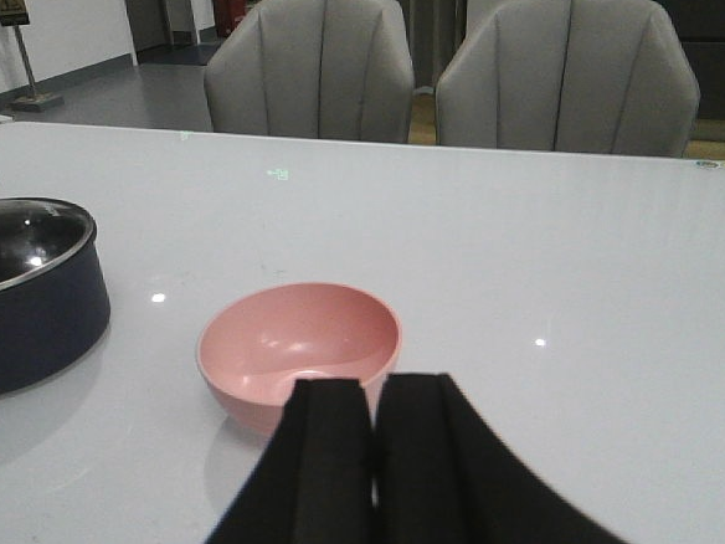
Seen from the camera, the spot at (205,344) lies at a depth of 16.1 inches.
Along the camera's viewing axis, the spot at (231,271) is 23.7 inches out.
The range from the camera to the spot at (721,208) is 27.5 inches.
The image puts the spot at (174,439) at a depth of 16.2 inches.
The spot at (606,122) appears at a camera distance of 47.0 inches.
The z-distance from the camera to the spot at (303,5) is 53.3 inches.
